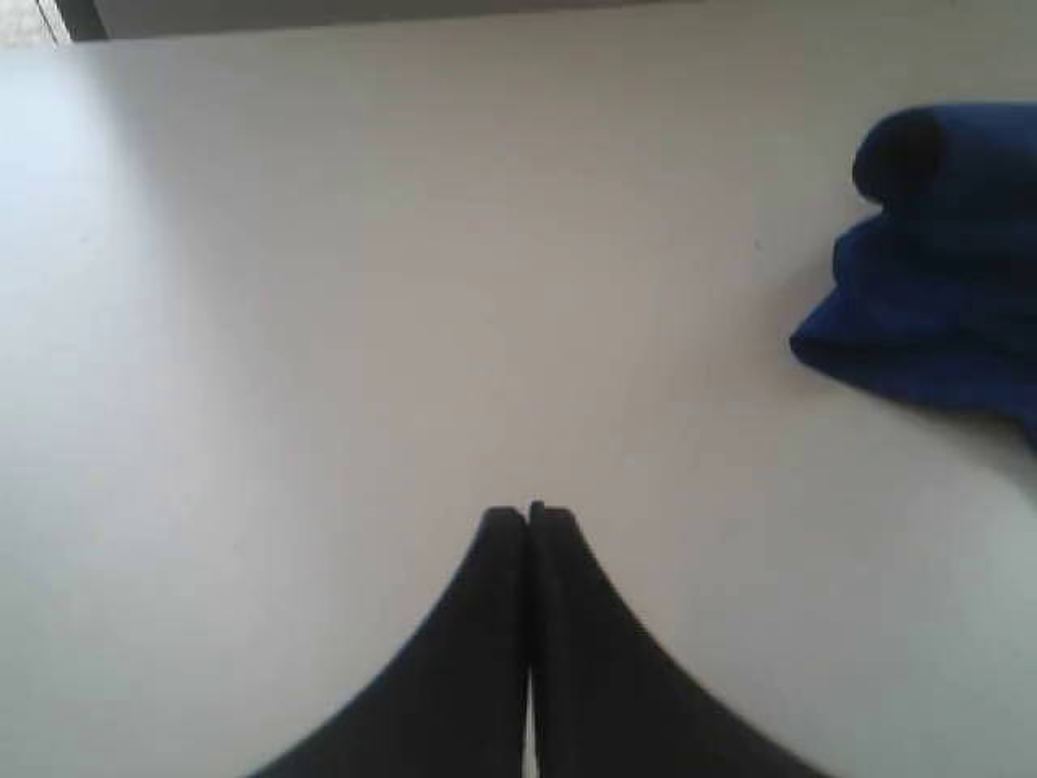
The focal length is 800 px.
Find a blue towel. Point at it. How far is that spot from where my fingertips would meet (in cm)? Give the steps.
Where the fingertips would meet: pixel (526, 565), depth: about 12.0 cm
Blue towel: pixel (940, 258), depth: about 32.7 cm
Ahead = object depth - fingertip depth = 32.7 - 12.0 = 20.7 cm
Right of the fingertips: about 17.1 cm
Down from the fingertips: about -7.0 cm
Distance = sqrt(ahead^2 + right^2 + down^2) = sqrt(20.7^2 + 17.1^2 + (-7.0)^2) = 27.7 cm
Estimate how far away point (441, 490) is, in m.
0.29
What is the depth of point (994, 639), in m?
0.23
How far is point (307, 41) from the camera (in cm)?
65.3
